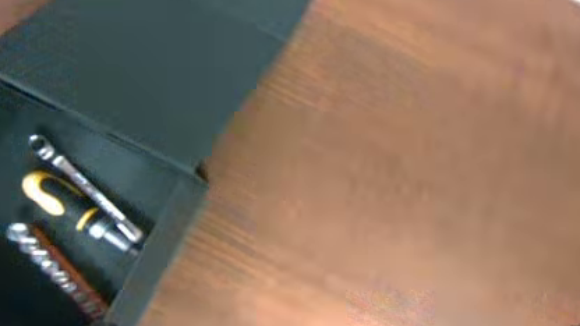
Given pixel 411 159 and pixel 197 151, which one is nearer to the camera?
pixel 197 151

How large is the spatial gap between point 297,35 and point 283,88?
0.060 meters

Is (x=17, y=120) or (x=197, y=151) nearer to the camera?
(x=197, y=151)

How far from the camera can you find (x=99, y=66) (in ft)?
1.365

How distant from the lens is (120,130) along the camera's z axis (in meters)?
0.386

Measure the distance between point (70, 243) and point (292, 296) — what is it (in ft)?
0.714

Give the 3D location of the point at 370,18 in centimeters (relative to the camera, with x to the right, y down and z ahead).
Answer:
(8.7, -15.5, 48.6)

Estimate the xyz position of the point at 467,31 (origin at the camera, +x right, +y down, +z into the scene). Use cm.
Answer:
(19.5, -14.5, 48.3)

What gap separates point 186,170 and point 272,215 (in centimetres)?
11.0

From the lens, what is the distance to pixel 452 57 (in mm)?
479

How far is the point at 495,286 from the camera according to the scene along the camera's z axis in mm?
440

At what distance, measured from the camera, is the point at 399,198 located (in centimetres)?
45.6

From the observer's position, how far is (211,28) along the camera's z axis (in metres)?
0.472

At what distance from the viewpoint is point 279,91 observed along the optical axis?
47.5cm

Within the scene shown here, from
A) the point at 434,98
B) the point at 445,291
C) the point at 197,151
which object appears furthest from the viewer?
the point at 434,98

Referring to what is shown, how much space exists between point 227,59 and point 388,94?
167 mm

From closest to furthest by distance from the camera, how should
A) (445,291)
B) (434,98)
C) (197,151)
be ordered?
(197,151), (445,291), (434,98)

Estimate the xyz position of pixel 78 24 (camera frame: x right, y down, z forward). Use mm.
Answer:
(-190, -125, 438)

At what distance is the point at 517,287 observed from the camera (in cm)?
43.9

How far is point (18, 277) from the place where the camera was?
1.470 feet

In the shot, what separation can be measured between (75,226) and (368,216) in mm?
284

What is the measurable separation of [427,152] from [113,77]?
30.5 cm

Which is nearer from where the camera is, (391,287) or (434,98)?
(391,287)
